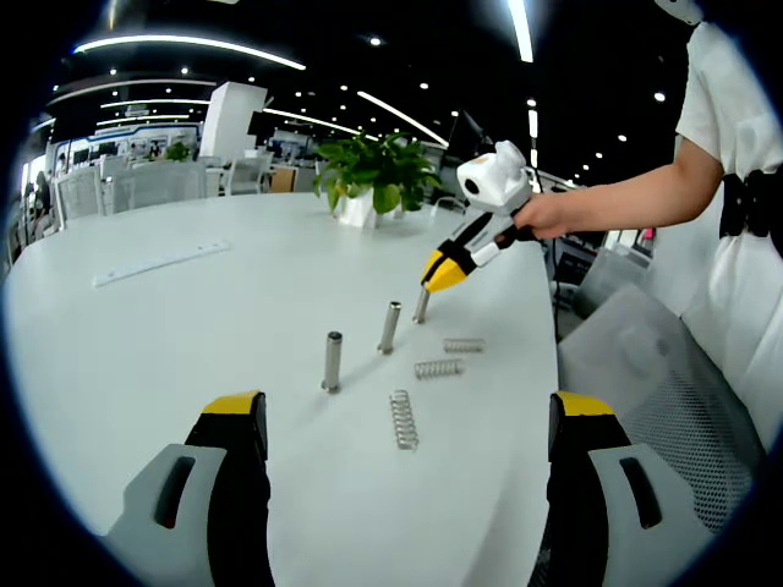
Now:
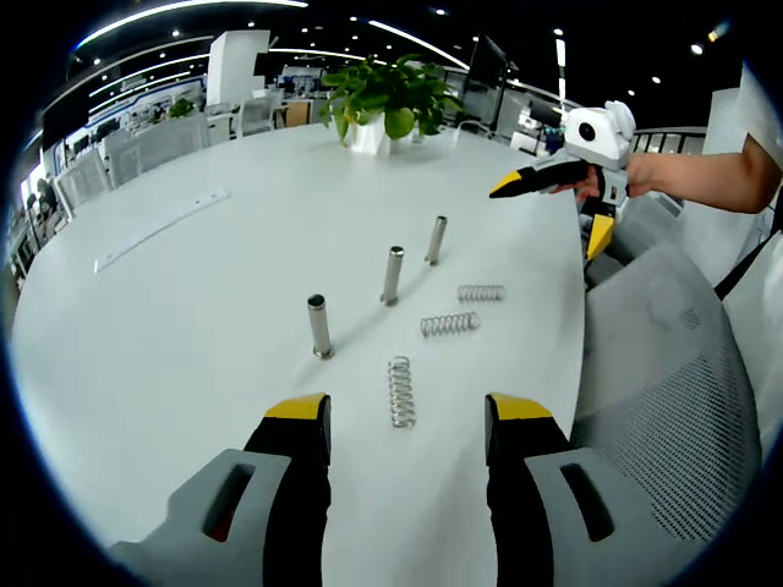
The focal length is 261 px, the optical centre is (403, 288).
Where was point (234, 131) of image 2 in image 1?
[223, 188]
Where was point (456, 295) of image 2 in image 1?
[443, 346]
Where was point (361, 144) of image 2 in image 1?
[349, 217]
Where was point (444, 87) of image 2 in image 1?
[426, 164]
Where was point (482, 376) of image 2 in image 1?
[470, 411]
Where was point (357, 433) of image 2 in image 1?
[367, 454]
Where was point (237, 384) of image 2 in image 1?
hidden
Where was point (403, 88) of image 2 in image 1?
[391, 165]
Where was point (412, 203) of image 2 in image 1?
[398, 272]
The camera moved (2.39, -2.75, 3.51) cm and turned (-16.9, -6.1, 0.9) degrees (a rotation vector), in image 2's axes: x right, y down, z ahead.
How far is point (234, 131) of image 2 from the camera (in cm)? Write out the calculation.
Match in image 1: (223, 188)
Lens distortion: too large to triangulate
Depth: about 194.7 cm
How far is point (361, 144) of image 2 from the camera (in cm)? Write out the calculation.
Match in image 1: (349, 217)
Lens distortion: too large to triangulate
Depth: about 61.9 cm
